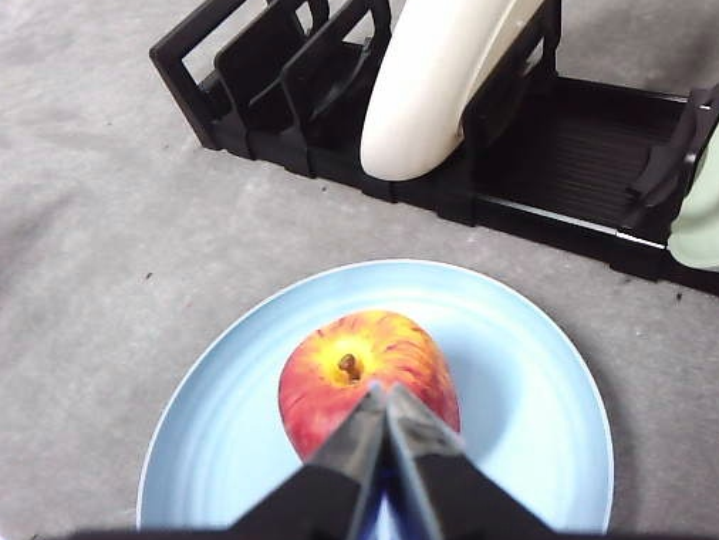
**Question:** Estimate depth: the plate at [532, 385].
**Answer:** Approx. 11.2 inches.

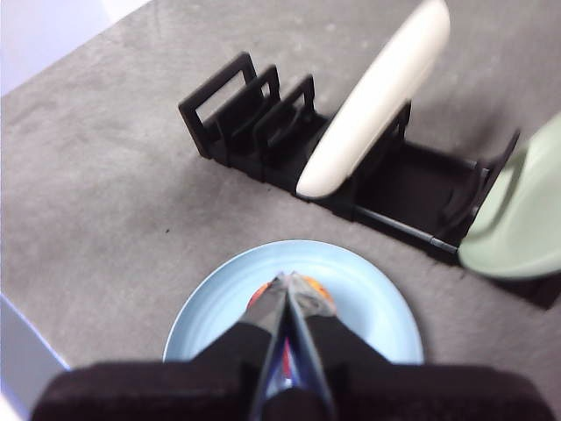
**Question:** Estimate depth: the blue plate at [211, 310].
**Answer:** Approx. 13.9 inches.

